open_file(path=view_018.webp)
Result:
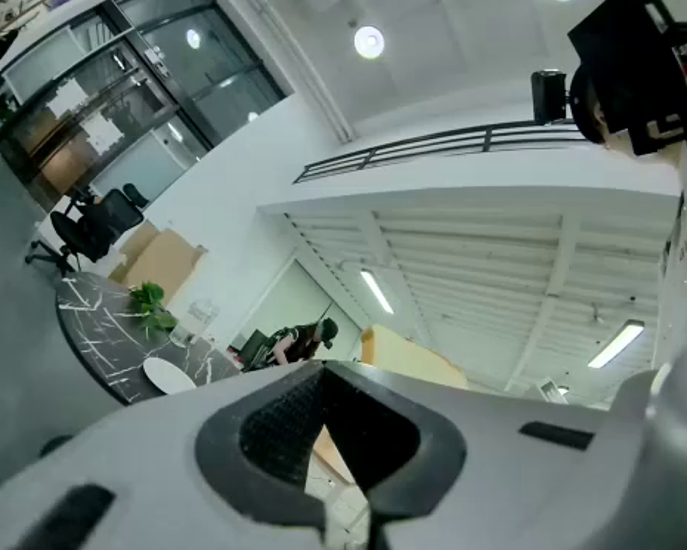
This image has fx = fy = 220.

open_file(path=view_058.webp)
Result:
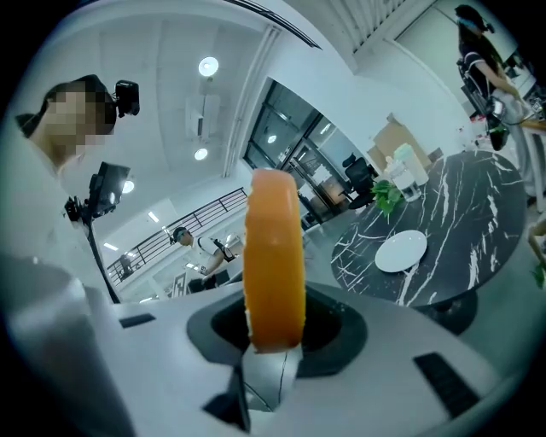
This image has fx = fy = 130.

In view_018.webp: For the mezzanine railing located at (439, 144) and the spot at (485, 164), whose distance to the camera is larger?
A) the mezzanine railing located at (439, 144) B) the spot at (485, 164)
A
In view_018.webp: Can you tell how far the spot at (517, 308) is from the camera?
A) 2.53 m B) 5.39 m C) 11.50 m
A
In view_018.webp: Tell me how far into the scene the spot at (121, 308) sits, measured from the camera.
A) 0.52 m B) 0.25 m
A
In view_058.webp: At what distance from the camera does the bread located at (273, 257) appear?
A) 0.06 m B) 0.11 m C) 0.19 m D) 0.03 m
A
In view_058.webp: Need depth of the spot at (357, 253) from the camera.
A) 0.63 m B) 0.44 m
B
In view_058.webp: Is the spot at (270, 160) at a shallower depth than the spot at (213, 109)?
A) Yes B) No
B
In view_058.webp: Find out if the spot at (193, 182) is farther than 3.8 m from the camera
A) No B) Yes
B
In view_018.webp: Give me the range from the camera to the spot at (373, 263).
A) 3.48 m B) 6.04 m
A
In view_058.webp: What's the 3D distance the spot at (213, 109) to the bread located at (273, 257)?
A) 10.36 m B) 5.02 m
B
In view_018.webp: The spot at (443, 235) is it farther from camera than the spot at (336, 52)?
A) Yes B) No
B
